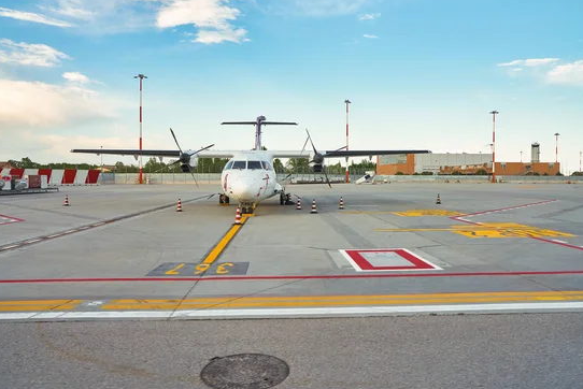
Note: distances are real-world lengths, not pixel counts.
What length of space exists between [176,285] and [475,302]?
4.35 meters

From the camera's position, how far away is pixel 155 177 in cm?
6778

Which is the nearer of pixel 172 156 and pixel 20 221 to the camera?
pixel 20 221

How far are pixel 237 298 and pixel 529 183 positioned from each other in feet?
264

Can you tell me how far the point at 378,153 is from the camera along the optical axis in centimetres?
2529

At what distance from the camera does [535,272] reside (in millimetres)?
7123

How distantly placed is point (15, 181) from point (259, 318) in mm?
39533

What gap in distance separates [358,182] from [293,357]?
66966mm

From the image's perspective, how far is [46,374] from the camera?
11.6ft

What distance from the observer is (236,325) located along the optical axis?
469cm

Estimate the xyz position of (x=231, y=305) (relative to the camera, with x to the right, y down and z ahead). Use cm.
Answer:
(-77, 144, 541)

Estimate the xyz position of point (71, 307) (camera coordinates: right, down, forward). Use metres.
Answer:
(-2.81, 1.45, 5.36)

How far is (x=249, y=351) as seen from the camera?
13.0ft

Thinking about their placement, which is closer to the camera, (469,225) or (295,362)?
(295,362)

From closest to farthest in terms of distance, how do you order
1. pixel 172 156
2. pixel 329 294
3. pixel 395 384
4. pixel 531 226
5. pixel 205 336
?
1. pixel 395 384
2. pixel 205 336
3. pixel 329 294
4. pixel 531 226
5. pixel 172 156

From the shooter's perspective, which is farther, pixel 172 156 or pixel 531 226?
pixel 172 156

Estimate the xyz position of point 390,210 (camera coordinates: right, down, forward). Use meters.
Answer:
(4.81, 0.76, 19.98)

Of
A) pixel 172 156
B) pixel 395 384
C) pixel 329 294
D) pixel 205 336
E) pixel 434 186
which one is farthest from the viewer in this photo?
pixel 434 186

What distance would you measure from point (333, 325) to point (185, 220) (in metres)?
11.8

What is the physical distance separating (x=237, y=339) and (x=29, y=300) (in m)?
3.33

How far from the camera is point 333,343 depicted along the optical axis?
413 centimetres

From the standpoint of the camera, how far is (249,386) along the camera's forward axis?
3.35 meters

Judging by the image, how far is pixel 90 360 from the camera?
12.4 feet
